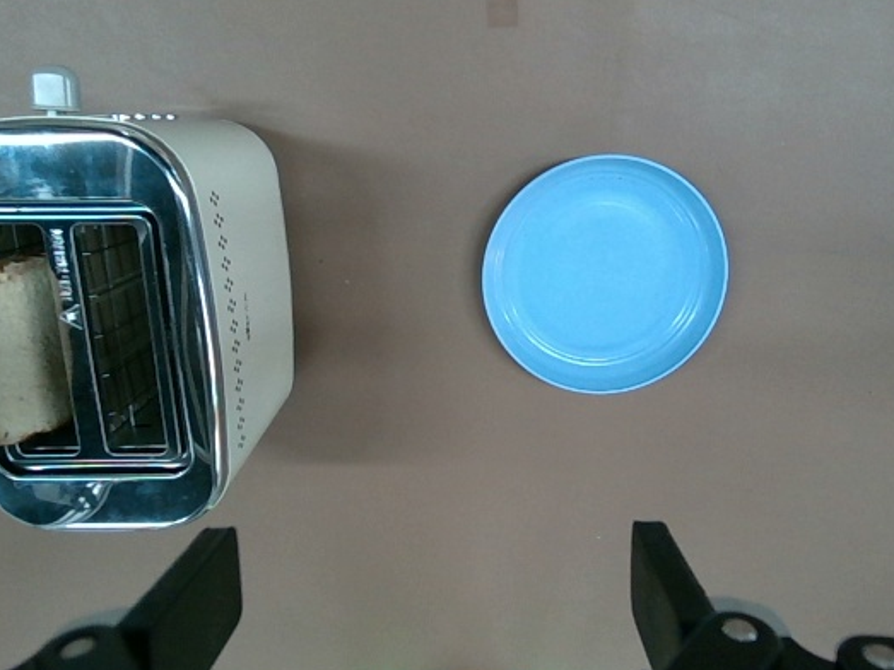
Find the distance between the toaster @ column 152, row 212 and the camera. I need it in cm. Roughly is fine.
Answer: 36cm.
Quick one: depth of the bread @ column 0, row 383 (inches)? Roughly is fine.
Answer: I'd estimate 14in.
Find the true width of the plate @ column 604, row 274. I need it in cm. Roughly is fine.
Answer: About 20cm, judging by the image.
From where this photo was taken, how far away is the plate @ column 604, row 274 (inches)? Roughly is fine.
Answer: The camera is 22in from the plate @ column 604, row 274.
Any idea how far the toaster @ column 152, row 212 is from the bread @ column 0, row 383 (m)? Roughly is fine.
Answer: Straight line: 0.12m.
